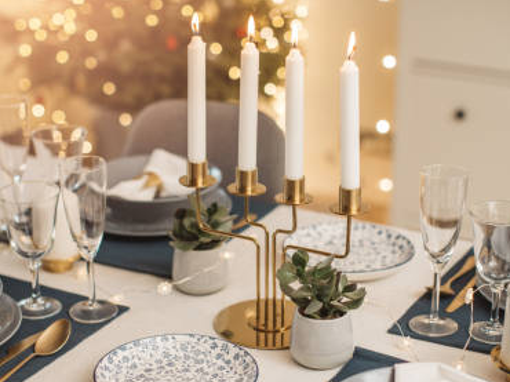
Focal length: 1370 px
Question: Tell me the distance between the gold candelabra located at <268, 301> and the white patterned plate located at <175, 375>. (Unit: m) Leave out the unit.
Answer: 0.19

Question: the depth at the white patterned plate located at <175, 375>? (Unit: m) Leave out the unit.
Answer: 1.61

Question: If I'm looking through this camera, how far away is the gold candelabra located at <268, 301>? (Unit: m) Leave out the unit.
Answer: 1.75

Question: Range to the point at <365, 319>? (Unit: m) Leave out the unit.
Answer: 1.75

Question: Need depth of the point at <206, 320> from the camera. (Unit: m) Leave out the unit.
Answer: 1.76

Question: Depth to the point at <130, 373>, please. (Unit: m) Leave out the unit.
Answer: 1.61

